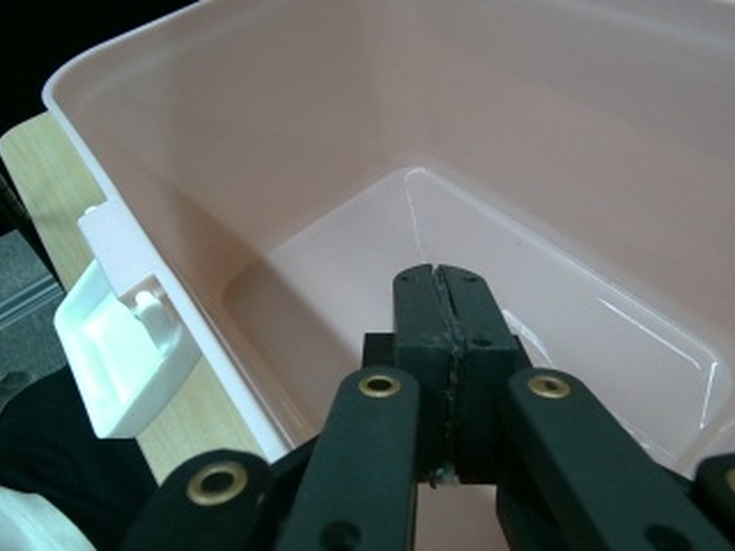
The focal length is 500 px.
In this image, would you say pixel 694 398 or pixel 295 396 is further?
pixel 295 396

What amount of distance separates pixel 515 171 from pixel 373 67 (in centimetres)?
8.8

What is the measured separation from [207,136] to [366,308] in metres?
0.106

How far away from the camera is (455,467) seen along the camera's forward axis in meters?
0.081

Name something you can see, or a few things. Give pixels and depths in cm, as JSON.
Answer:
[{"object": "box", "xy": [596, 113], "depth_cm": 18.4}]

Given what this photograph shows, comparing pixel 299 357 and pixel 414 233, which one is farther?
pixel 414 233

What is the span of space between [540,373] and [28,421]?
347mm

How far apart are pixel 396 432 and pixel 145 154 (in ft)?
0.613

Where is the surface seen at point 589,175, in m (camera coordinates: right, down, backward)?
(0.093, -0.042, -0.203)

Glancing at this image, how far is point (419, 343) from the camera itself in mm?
79

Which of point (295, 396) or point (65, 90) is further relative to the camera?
point (295, 396)

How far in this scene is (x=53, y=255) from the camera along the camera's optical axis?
315 millimetres

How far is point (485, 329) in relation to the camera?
8.2 cm

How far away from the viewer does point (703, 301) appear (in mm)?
191

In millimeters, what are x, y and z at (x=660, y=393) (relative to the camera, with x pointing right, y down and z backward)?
(114, 46, -188)

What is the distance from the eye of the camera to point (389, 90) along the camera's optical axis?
262mm

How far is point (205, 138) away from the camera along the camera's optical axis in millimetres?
221

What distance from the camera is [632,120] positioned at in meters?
0.173
